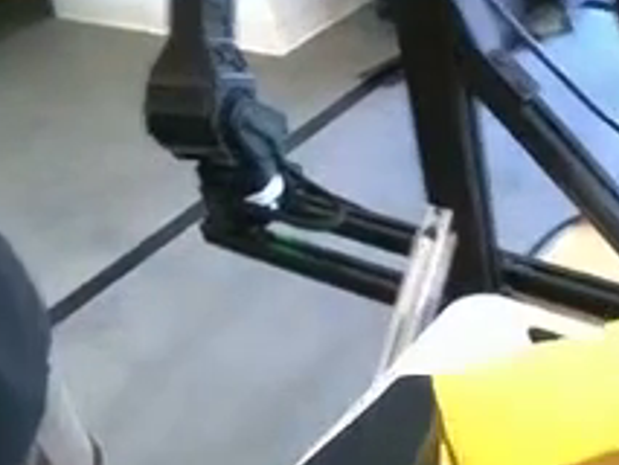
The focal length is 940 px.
depth of pixel (495, 36) -> That's 20.9 in.
Estimate depth: pixel (489, 286). -> 24.6 in or so.
Nearer to camera: pixel (527, 245), or pixel (114, 30)? -> Pixel (527, 245) is the nearer one.
Give me the depth of pixel (108, 364). -> Maybe 86.0 in.
Give me the depth of pixel (530, 449). -> 3.7 in.
